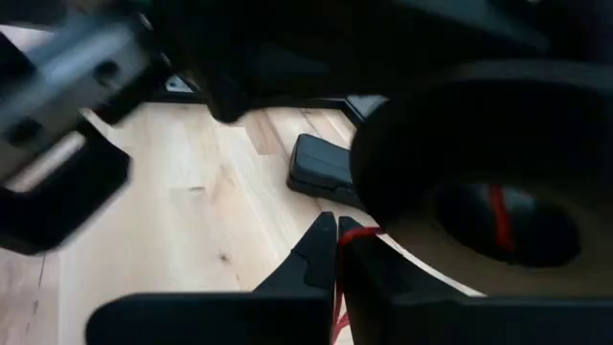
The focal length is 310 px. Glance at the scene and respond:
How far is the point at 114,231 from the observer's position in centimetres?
28.4

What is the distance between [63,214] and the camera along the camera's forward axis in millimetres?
78

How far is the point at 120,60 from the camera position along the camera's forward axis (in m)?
0.072

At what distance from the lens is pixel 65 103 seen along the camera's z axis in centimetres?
6.5

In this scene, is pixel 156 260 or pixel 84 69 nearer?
pixel 84 69

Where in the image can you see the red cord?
(353, 233)

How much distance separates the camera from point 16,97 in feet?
0.198

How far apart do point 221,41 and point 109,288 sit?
25.5 cm

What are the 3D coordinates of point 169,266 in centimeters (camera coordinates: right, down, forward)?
(-12.5, 8.4, 27.8)

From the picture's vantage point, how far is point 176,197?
0.335 meters

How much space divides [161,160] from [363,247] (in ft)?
1.133

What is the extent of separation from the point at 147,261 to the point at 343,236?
0.816 feet

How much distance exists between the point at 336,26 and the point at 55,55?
0.062 meters

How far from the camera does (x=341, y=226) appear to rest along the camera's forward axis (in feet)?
0.311

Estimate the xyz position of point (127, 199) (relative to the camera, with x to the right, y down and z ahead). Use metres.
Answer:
(-0.183, 0.026, 0.313)

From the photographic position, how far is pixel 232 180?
383 millimetres

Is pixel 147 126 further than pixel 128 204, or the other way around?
pixel 147 126

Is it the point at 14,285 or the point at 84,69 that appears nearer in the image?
the point at 84,69
